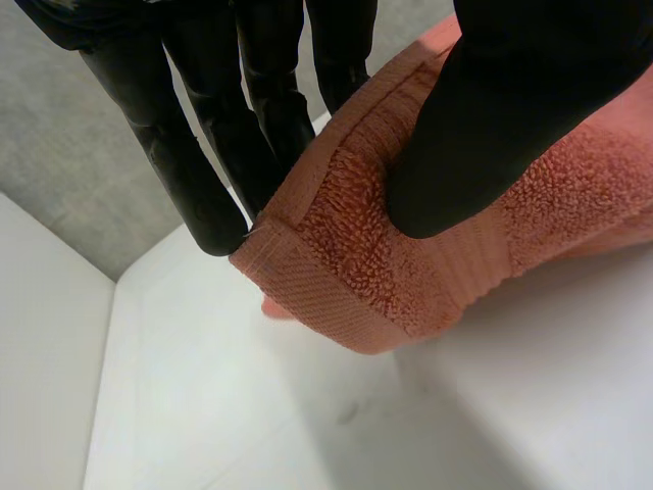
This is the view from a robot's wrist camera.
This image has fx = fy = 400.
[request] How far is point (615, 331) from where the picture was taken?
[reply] roughly 21.6 cm
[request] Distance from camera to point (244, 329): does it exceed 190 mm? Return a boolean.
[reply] true
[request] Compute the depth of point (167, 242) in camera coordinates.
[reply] roughly 71.6 cm
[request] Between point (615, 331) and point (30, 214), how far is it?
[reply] roughly 77.5 cm
